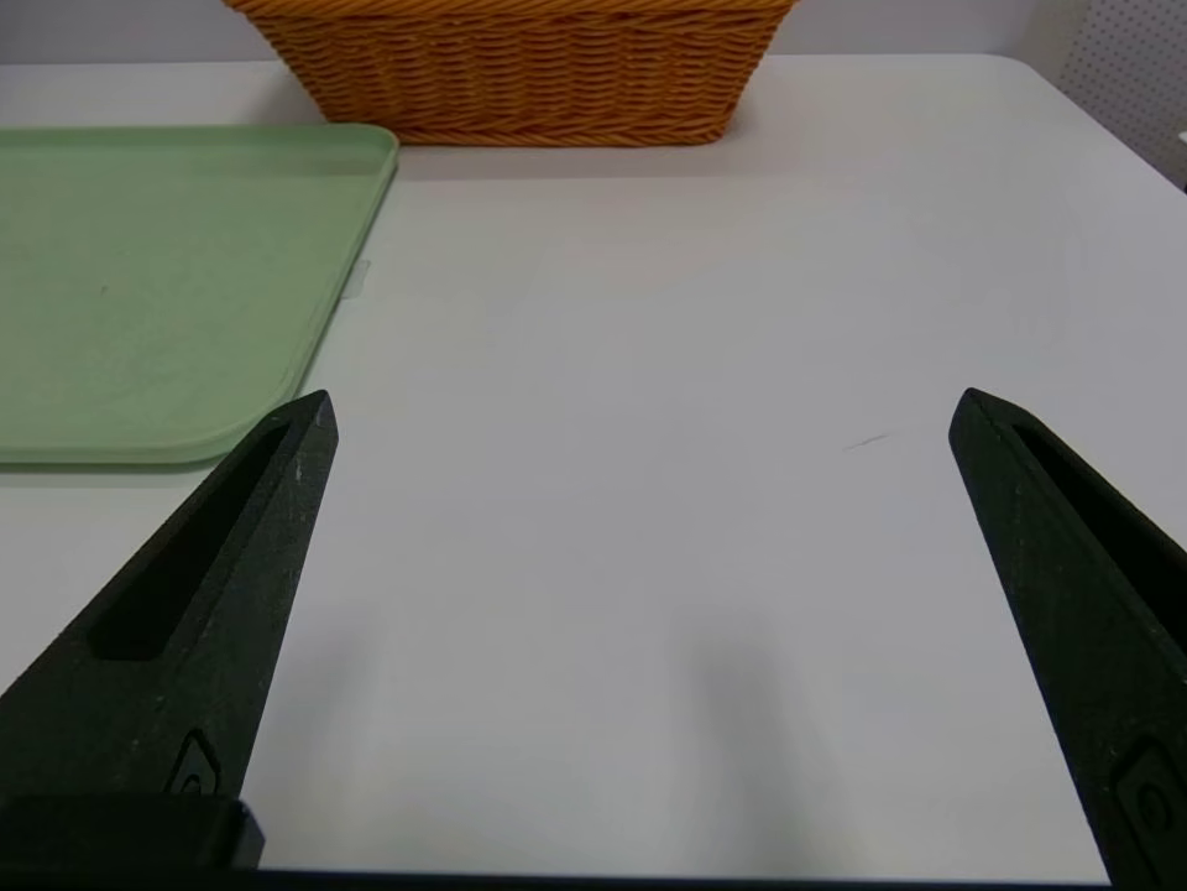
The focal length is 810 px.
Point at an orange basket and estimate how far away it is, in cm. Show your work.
Position in the image: (469, 72)
Edge pixels: (294, 73), (751, 73)
Size in pixels = 751 - 294 = 457 px
Physical size ≈ 23.8 cm
Distance = focal length · physical size / size in pixels = 810 · 23.8 / 457 = 42.2 cm
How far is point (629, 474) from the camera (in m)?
0.256
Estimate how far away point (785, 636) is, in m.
0.209
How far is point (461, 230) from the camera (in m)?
0.380
